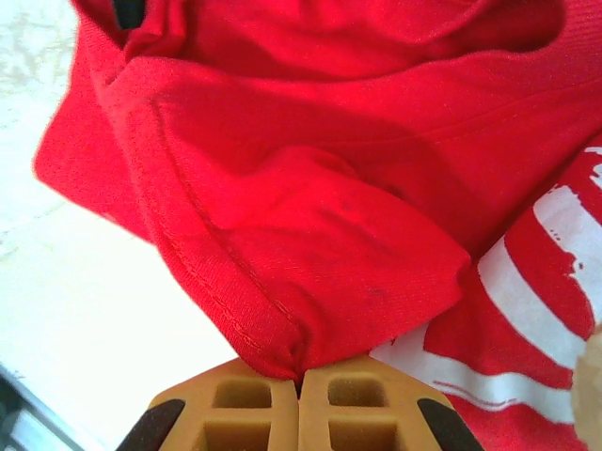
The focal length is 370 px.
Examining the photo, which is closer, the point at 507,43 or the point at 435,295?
the point at 435,295

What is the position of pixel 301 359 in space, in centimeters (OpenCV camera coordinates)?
(0.1, 2.9, 7.9)

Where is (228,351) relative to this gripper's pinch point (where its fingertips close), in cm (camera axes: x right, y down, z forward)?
(-3.4, 2.6, 7.8)

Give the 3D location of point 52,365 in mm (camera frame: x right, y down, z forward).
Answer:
(-138, 80, 205)

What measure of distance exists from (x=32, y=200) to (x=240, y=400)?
0.611 ft

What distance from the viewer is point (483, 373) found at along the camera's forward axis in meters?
0.08

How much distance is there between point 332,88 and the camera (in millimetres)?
125

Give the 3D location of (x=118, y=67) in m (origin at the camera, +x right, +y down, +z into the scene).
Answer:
(-0.061, -0.053, 0.125)

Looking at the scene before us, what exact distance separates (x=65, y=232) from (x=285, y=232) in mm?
157

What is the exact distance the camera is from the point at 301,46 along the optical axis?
135 mm

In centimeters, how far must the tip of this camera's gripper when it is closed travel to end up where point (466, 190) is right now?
7.1

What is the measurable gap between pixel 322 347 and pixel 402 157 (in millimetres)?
70

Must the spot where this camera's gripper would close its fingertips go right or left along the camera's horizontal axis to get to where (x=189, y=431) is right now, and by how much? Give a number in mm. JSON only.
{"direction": "left", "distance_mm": 17}

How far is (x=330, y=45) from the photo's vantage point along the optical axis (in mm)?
131

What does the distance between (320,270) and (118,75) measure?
94 mm

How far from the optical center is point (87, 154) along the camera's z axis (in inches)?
6.31

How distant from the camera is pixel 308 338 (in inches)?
3.17

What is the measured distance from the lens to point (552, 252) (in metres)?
0.08

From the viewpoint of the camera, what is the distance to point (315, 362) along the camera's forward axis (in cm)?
7.8

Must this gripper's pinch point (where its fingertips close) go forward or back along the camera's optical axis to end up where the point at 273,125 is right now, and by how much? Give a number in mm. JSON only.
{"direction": "forward", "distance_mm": 32}

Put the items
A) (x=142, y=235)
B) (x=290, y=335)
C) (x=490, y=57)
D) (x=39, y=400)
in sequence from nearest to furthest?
(x=290, y=335), (x=490, y=57), (x=142, y=235), (x=39, y=400)

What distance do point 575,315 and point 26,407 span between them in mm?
273

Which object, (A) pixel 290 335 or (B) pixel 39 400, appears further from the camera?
(B) pixel 39 400

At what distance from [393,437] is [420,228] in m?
0.05

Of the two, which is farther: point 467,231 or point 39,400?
point 39,400

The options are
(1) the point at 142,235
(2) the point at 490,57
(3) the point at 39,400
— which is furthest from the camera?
(3) the point at 39,400

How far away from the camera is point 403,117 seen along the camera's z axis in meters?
0.12
